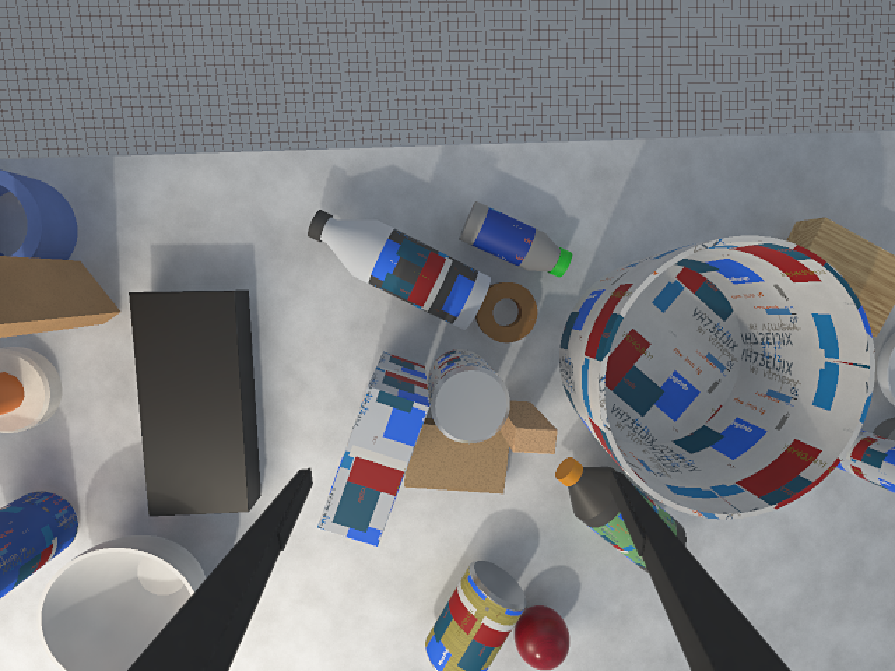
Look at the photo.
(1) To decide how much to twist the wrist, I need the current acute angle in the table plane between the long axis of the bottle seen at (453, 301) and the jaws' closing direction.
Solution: 26 degrees
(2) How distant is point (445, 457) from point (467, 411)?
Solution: 12 centimetres
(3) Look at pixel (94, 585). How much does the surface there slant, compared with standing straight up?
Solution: 37 degrees
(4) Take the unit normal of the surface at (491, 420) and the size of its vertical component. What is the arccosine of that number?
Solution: 1 degree
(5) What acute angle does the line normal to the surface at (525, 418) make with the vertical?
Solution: 90 degrees
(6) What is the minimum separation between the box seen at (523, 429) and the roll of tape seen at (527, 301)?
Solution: 7 centimetres
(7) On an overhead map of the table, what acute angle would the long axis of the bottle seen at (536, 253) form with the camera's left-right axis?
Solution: 23 degrees
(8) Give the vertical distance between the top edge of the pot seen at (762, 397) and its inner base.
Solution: 15 centimetres
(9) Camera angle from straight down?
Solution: 8 degrees
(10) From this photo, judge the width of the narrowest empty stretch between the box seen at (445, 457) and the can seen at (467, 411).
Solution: 1 centimetre
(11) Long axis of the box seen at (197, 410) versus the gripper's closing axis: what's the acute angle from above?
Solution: 89 degrees
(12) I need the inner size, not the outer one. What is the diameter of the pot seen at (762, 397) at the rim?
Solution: 24 centimetres
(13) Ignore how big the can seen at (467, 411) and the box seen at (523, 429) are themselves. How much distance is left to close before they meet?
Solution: 1 centimetre
